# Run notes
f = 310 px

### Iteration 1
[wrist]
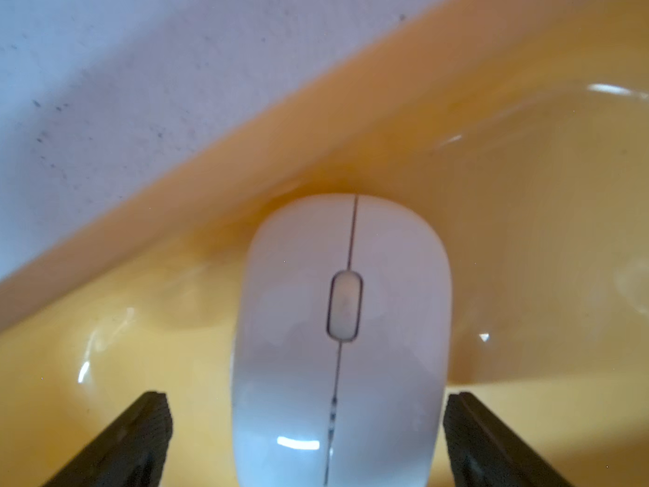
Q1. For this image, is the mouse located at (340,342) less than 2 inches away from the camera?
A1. no


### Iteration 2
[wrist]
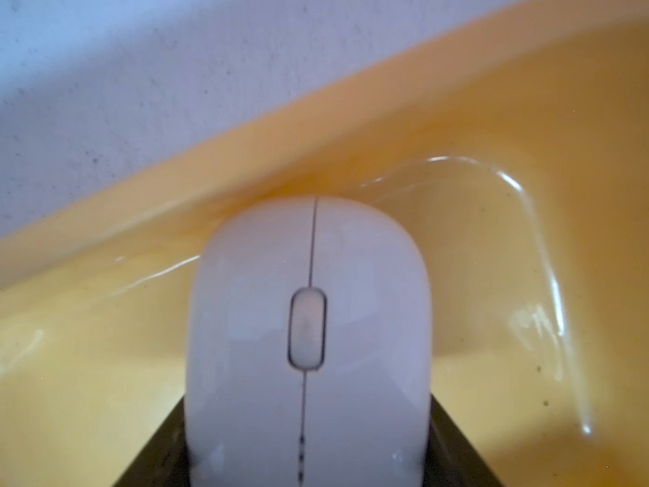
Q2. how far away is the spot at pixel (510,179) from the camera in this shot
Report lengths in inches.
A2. It's 4.1 inches away.

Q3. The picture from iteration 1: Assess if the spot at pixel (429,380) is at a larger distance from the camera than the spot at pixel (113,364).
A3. no

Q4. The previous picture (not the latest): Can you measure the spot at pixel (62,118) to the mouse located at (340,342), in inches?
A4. About 4.9 inches apart.

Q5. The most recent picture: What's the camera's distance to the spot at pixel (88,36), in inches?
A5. I'd estimate 3.8 inches.

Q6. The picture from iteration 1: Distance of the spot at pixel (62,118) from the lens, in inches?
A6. 4.3 inches.

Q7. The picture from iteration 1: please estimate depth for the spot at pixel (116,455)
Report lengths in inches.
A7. Estimated at 2.8 inches.

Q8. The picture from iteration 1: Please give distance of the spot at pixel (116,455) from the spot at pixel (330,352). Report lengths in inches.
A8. Roughly 2.1 inches.

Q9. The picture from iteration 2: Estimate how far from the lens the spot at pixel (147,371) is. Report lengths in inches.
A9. Roughly 4.6 inches from the viewpoint.

